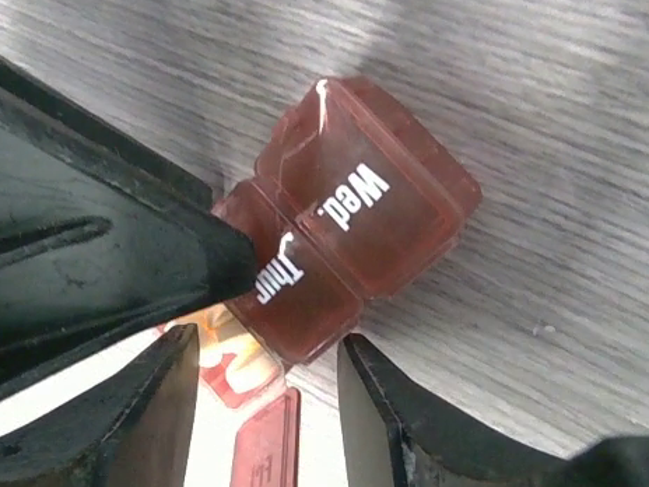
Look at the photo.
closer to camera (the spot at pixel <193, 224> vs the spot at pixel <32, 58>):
spot at pixel <193, 224>
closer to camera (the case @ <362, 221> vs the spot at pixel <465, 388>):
case @ <362, 221>
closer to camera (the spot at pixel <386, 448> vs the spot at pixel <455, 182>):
spot at pixel <386, 448>
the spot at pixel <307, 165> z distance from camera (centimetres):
12.2
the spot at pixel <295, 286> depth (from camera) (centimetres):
12.9
